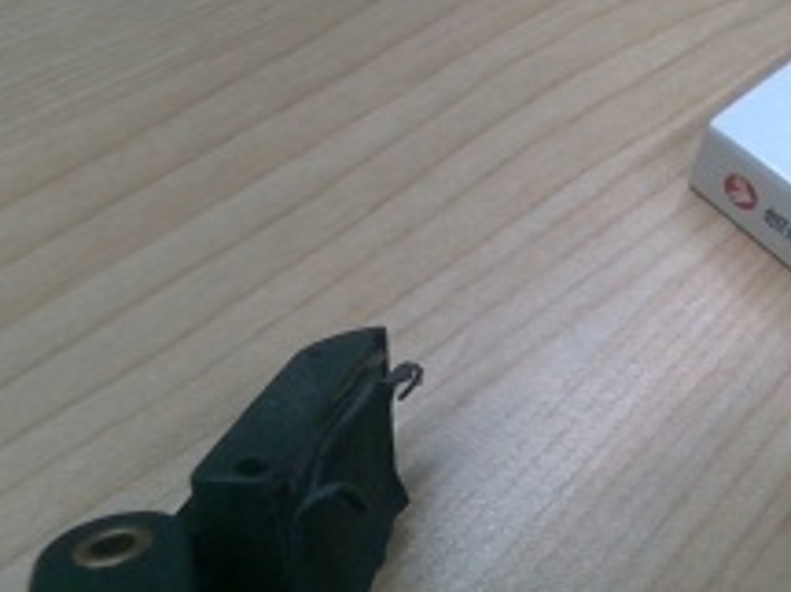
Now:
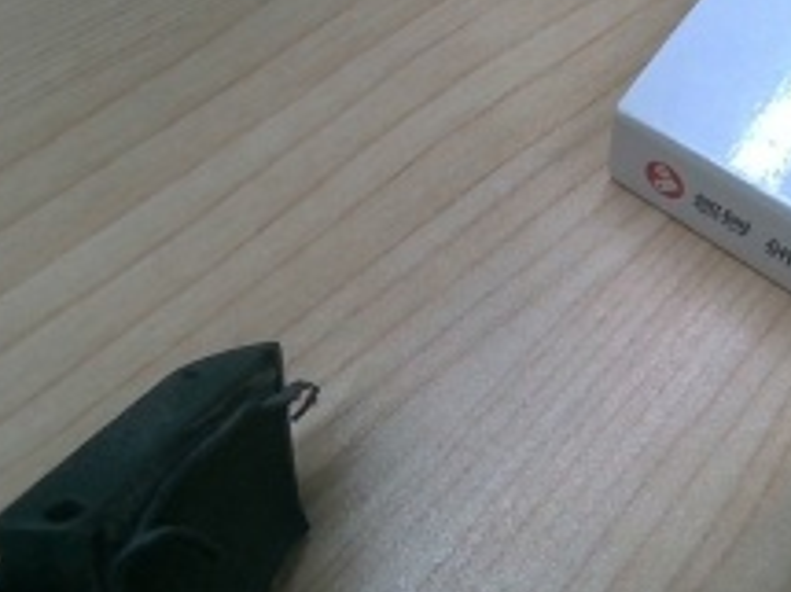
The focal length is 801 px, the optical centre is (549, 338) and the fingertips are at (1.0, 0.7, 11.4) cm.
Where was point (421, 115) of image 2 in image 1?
[516, 118]
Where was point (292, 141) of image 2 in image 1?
[399, 132]
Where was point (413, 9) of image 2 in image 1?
[508, 20]
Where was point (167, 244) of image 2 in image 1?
[288, 216]
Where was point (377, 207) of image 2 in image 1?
[478, 197]
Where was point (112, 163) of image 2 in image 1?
[233, 139]
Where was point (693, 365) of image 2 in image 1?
[758, 356]
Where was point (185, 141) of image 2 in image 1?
[301, 124]
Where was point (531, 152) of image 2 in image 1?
[616, 159]
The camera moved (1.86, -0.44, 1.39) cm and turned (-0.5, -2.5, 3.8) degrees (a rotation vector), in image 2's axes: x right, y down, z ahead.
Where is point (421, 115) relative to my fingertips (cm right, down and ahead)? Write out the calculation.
In image 1: (516, 118)
Lens distortion: small
Without the rotation = (516, 118) rotated by (0.5, 2.5, -3.8) degrees = (536, 112)
Disparity in x = 536 - 421 = 115 px
Pixels from centre = 536 - 549 = -13 px
Depth = (focal length * move right - pixels from centre * move ahead) / disparity = (801 * 1.86 - (-13) * 1.39) / 115 = (1489.86 - (-18.07)) / 115 = 1507.93 / 115 = 13.1 cm
Right of the camera = (x - centre x) * depth / focal length = (421 - 549) * 13.1 / 801 = -2.1 cm
Down from the camera = (y - centre y) * depth / focal length = (115 - 338) * 13.1 / 801 = -3.6 cm
From the fingertips = (right, down, depth) - fingertips = (-2.1, -3.6, 13.1) - (1.0, 0.7, 11.4) = (-3.1, -4.3, 1.7) cm
Would closing now pinch that exact spot? no
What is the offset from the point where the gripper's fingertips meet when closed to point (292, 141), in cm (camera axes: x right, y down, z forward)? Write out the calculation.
In image 1: (399, 132)
Lens distortion: small
Without the rotation = (399, 132) rotated by (0.5, 2.5, -3.8) degrees = (421, 135)
Disparity in x = 421 - 292 = 129 px
Pixels from centre = 421 - 549 = -128 px
Depth = (focal length * move right - pixels from centre * move ahead) / disparity = (801 * 1.86 - (-128) * 1.39) / 129 = (1489.86 - (-177.92)) / 129 = 1667.78 / 129 = 12.9 cm
Right of the camera = (x - centre x) * depth / focal length = (292 - 549) * 12.9 / 801 = -4.1 cm
Down from the camera = (y - centre y) * depth / focal length = (141 - 338) * 12.9 / 801 = -3.2 cm
From the fingertips = (right, down, depth) - fingertips = (-4.1, -3.2, 12.9) - (1.0, 0.7, 11.4) = (-5.1, -3.9, 1.5) cm
Would closing now pinch that exact spot? no
